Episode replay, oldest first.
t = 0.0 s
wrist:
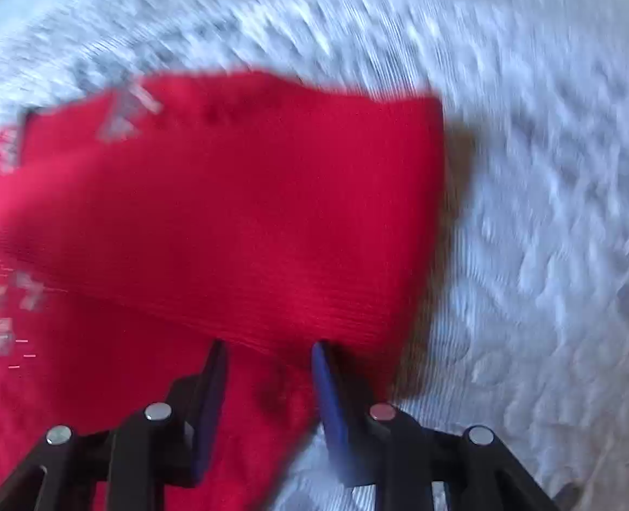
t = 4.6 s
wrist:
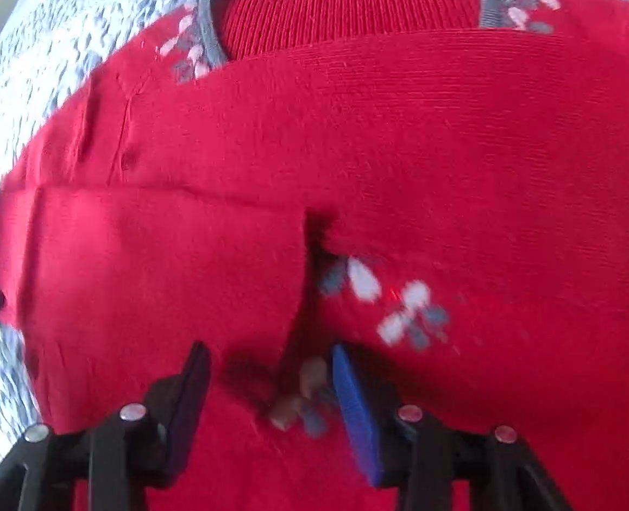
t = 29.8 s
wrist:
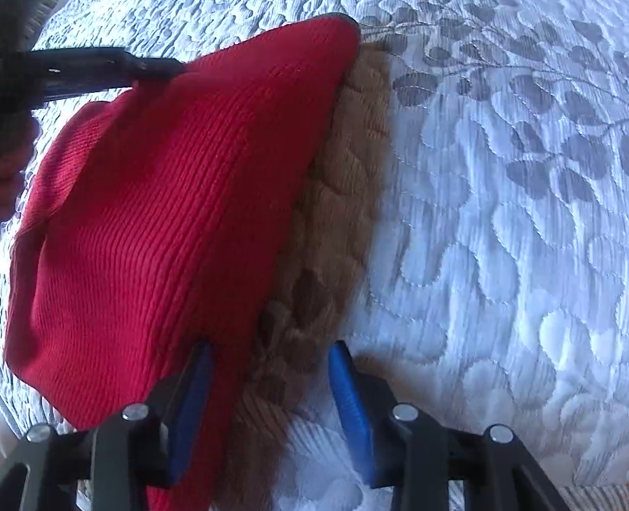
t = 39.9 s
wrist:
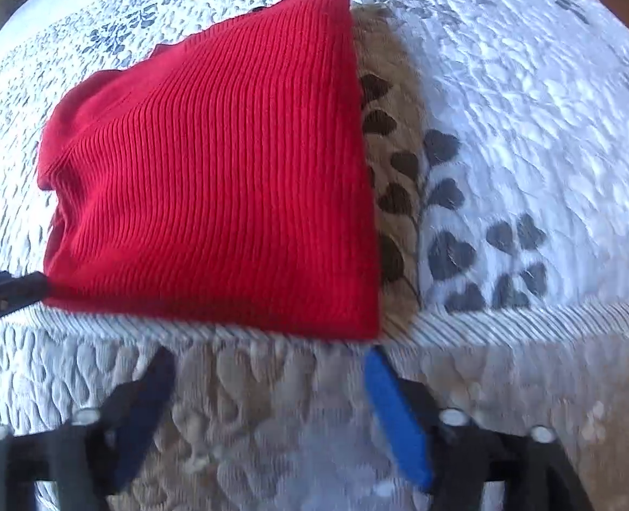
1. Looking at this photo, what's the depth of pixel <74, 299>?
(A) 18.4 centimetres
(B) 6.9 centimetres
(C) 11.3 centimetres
(A)
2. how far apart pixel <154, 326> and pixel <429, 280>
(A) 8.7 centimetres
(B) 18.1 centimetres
(B)
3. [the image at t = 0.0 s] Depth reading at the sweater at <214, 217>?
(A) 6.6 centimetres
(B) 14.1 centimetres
(B)
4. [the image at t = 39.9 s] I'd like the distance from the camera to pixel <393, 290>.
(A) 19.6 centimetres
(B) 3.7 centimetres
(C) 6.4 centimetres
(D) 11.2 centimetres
(A)
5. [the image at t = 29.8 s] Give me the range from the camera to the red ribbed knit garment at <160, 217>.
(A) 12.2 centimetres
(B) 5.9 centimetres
(A)
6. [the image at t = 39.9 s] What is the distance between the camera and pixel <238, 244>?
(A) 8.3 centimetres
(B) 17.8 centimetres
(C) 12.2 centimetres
(B)
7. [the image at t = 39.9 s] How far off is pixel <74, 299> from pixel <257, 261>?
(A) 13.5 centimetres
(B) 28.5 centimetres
(A)
